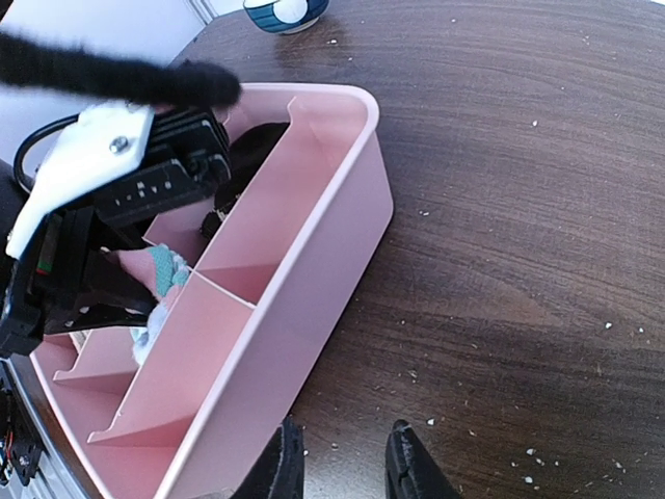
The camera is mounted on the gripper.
> Could you estimate how far the point at (434, 149) is from the camera, in centimetres? Format: JSON
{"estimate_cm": 24.0}
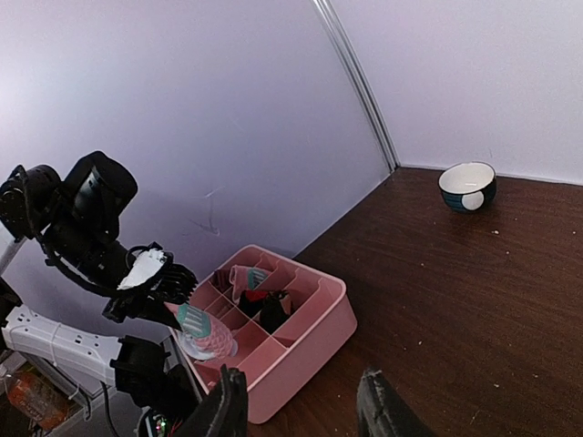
> Could you estimate how far the point at (236, 299) is from the camera, in centimetres? Format: JSON
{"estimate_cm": 52.7}
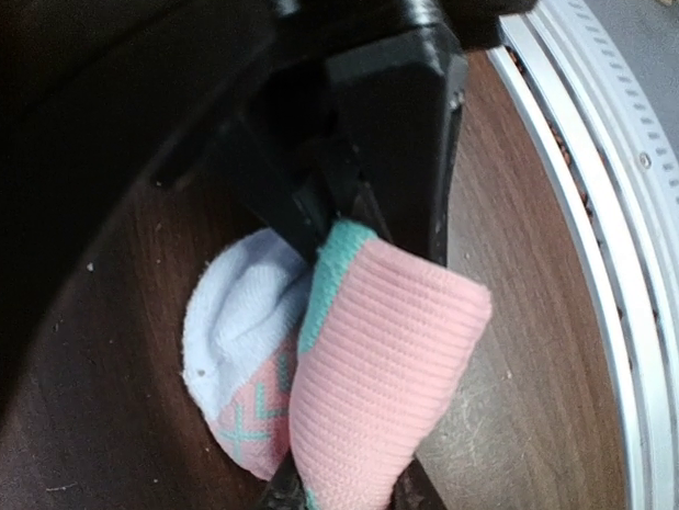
> Could you estimate how far the point at (467, 111) is from the camera, in centimetres? Format: JSON
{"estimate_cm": 15.6}
